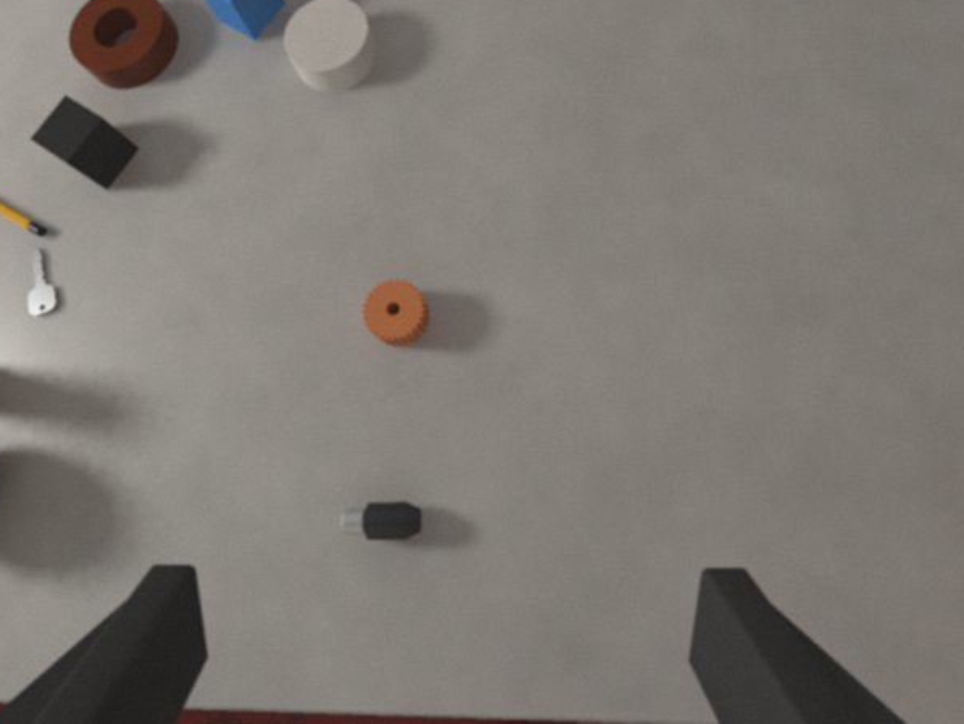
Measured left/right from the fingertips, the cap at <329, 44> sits 7.6 cm to the left.
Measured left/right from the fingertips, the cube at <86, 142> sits 22.4 cm to the left.
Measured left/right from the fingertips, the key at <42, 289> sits 26.2 cm to the left.
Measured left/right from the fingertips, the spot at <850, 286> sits 21.3 cm to the right.
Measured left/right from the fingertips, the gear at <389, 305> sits 3.4 cm to the left.
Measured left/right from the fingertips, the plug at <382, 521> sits 3.4 cm to the left.
